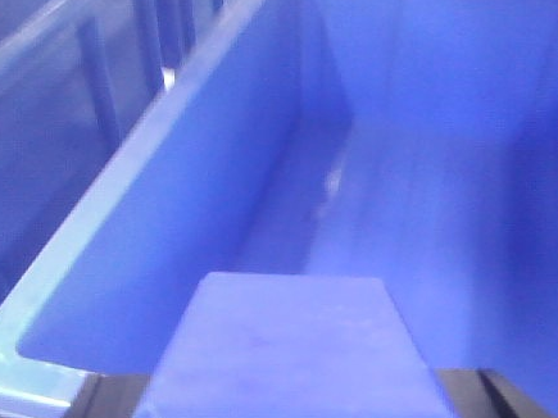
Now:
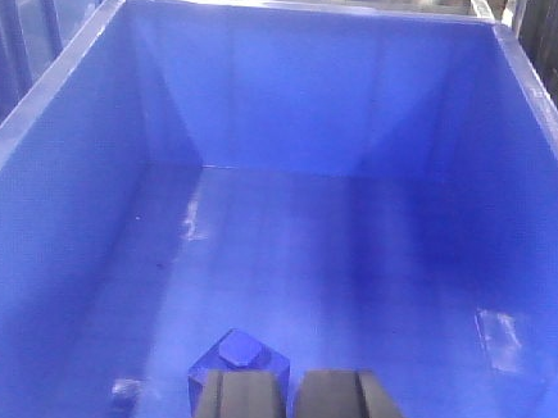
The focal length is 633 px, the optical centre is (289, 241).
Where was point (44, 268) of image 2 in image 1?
[204, 214]
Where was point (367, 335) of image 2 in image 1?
[519, 316]
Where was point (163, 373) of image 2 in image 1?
hidden
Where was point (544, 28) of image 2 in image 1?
out of view
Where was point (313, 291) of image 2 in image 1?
[463, 263]
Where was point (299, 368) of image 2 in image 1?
[443, 341]
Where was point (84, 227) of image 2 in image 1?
[239, 177]
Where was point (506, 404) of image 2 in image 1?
out of view
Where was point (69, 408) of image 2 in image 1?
hidden
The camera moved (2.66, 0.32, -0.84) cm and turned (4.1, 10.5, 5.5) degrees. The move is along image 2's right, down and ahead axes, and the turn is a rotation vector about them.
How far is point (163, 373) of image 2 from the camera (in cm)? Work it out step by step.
Match in image 1: hidden, so can't triangulate
Estimated depth: about 45.3 cm
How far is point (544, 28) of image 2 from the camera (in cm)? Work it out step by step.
Match in image 1: out of view, so can't triangulate
Estimated depth: about 89.6 cm
